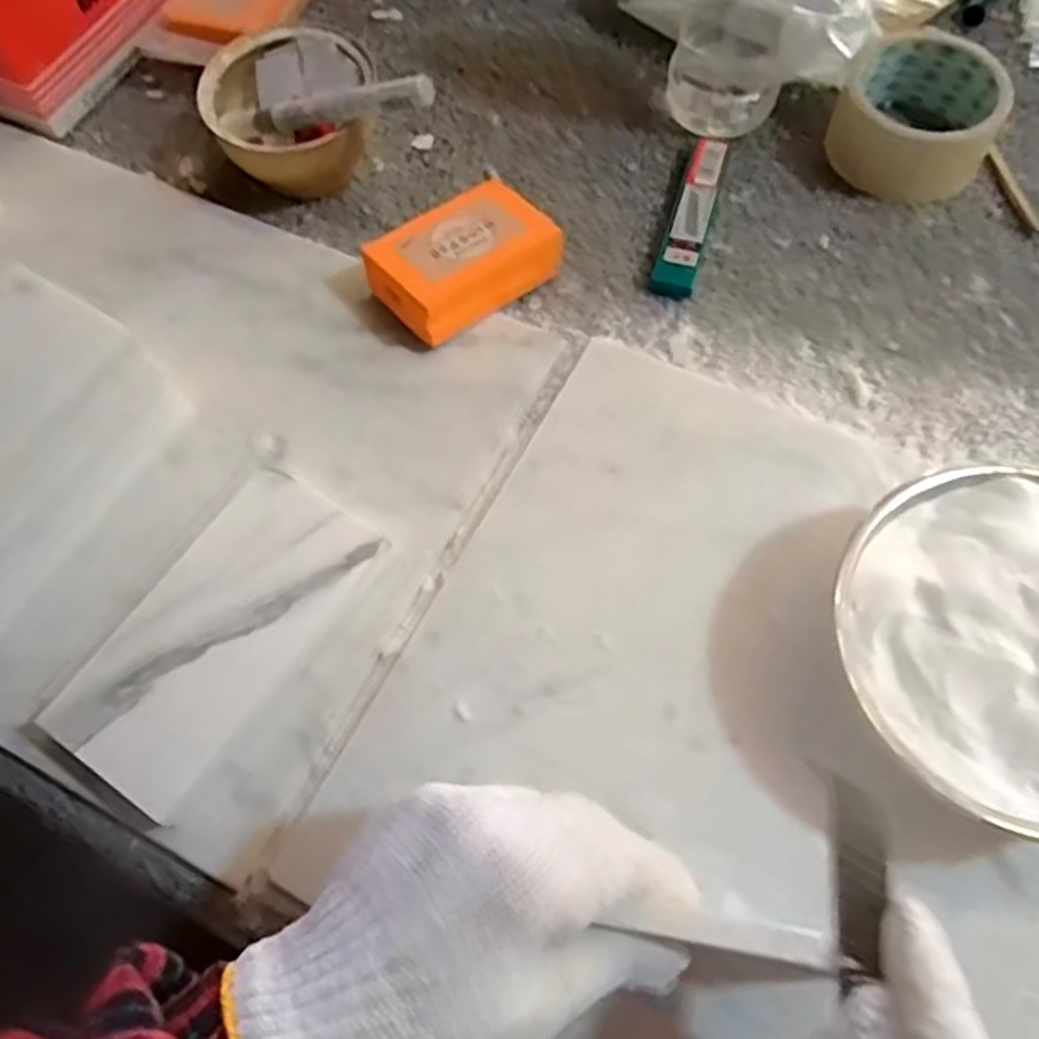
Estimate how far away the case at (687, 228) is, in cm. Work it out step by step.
Edge pixels: (711, 139), (667, 296)
Actual size ≈ 9.4 cm
Size in the image = sqrt((711 - 667)^2 + (296 - 139)^2) = 163 px
Focal length ≈ 880 px
Distance from the camera = focal length * actual size / size in the image = 880 * 9.4 / 163 = 50.7 cm
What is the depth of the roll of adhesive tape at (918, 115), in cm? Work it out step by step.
Edge pixels: (956, 35), (875, 198)
Actual size ≈ 10.5 cm
Size in the image = sqrt((956 - 875)^2 + (198 - 35)^2) = 182 px
Distance from the camera = focal length * actual size / size in the image = 880 * 10.5 / 182 = 50.8 cm
